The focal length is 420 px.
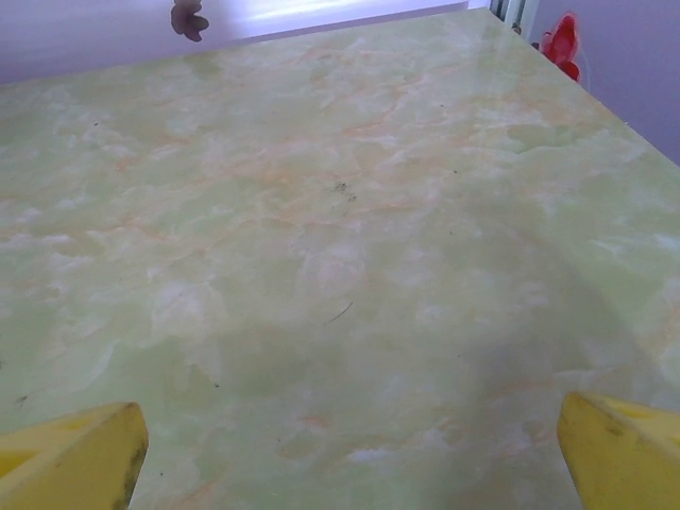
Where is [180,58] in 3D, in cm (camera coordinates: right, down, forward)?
(-14.6, -17.6, 36.7)

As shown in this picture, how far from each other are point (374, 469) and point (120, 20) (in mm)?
417

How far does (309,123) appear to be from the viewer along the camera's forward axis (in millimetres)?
285

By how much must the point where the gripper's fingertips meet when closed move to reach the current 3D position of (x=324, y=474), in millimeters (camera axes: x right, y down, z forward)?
(-8, 40, 50)

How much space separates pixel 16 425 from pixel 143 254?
90 millimetres

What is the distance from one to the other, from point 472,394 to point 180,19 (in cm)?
39.9

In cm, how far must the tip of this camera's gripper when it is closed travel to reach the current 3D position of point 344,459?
6.4

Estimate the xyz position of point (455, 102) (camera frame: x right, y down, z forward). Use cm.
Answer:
(8.0, -10.9, 29.2)

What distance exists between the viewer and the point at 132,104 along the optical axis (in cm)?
31.9

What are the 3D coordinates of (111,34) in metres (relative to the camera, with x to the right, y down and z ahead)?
(-0.210, -0.201, 0.371)

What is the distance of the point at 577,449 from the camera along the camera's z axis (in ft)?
0.285

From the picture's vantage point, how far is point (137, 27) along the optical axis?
1.220 ft

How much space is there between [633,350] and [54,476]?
0.626 ft

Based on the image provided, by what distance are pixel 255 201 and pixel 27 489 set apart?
7.36 inches

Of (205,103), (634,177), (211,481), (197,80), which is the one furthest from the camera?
(197,80)

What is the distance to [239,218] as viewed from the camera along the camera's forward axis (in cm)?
22.9

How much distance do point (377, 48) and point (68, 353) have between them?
321 mm

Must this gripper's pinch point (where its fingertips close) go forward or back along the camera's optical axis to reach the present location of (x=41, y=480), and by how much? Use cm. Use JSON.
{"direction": "back", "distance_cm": 2.8}

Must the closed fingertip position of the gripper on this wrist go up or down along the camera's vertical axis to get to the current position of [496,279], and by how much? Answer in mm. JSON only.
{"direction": "up", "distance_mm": 25}

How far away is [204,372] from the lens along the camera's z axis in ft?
0.560

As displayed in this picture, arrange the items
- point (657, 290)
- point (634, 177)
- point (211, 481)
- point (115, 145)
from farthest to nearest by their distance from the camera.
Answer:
point (115, 145) > point (634, 177) > point (657, 290) > point (211, 481)

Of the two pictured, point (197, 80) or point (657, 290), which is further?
point (197, 80)

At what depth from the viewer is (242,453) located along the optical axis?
5.87 inches

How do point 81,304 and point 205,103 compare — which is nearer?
point 81,304

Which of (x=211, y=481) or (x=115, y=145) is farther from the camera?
(x=115, y=145)

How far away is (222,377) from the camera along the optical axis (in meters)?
0.169

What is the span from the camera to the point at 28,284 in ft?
0.680
